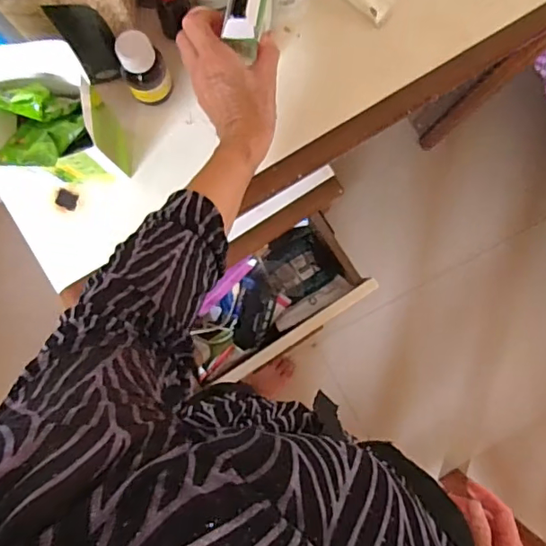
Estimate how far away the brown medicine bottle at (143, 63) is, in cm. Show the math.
Edge pixels: (128, 30), (158, 104)
Actual size ≈ 8.5 cm
Size in the image = √((158 - 128)² + (104 - 30)²) = 80 px
Focal length ≈ 520 px
Distance from the camera = focal length × actual size / size in the image = 520 × 8.5 / 80 = 55.2 cm
